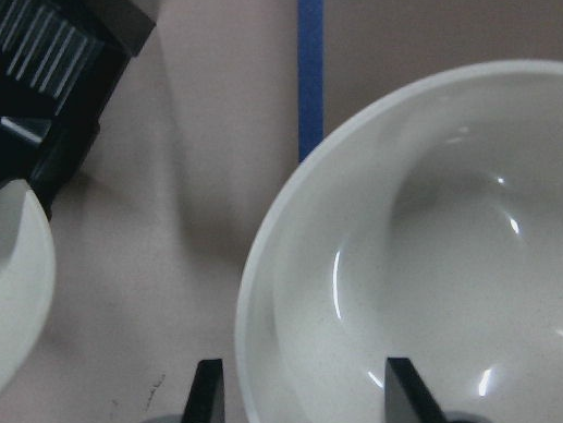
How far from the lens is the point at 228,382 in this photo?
0.717 feet

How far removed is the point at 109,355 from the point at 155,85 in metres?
0.116

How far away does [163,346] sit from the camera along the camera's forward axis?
215mm

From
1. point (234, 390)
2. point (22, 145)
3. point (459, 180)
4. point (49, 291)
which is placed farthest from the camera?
point (234, 390)

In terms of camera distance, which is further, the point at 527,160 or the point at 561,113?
the point at 527,160

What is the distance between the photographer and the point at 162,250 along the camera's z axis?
20.9cm

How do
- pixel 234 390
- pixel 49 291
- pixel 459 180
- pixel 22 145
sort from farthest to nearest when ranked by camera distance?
pixel 234 390 → pixel 459 180 → pixel 22 145 → pixel 49 291

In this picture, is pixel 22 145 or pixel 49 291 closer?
pixel 49 291

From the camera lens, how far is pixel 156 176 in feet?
0.667

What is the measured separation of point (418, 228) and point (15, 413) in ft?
0.623

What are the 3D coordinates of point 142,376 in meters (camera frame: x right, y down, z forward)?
(-0.060, 0.071, 0.217)

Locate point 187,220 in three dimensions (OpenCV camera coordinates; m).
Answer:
(-0.039, 0.004, 0.207)

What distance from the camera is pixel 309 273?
0.656 feet

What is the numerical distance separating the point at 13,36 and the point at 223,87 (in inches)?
3.15

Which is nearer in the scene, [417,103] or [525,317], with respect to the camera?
[417,103]

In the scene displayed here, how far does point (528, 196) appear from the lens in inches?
7.55

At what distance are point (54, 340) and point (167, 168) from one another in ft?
0.292

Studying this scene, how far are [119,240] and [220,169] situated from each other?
0.169ft

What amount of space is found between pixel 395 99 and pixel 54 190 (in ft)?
0.439

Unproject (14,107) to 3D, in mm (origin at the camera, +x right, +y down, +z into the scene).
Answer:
(-95, -37, 175)

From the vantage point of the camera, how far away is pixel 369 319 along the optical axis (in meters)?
0.209

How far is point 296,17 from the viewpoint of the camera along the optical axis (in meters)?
0.195

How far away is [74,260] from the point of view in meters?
0.208
